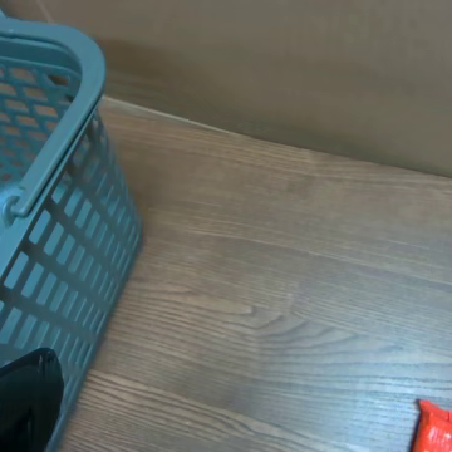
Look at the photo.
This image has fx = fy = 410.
The fingertips would draw even with the teal basket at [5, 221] after a forward move of 183 mm.
Laterally, the teal basket lies away from the gripper tips by 184 mm left.
